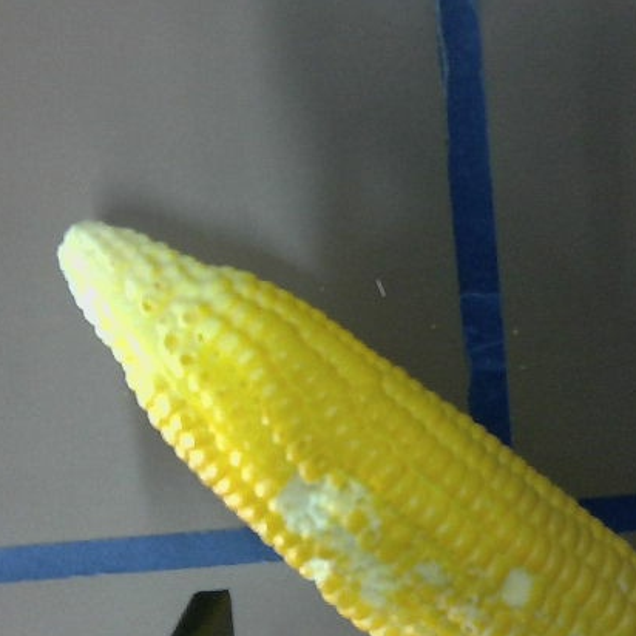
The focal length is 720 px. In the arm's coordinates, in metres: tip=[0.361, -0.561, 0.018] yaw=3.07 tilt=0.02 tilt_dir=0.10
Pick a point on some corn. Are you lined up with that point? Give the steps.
Corn: pixel (497, 590)
Where the gripper would land: (445, 602)
Offset right in the image: about 0.009 m
Offset up in the image: about 0.013 m
Image right, in the arm's axes = (cos(yaw), sin(yaw)) = (cos(3.07), sin(3.07)) = (-0.997, 0.072)
Image up, in the arm's axes = (-sin(yaw), cos(yaw)) = (-0.072, -0.997)
Move = offset right * image right + offset up * image up = 0.009 * (-0.997, 0.072) + 0.013 * (-0.072, -0.997) = (-0.010, -0.012) m
New position = tip + move = (0.361, -0.561) + (-0.010, -0.012) = (0.351, -0.573) m
Distance to move = sqrt((-0.010)^2 + (-0.012)^2) = 0.016 m
Lined up (within 0.02 m)? 0.016 < 0.02, so yes
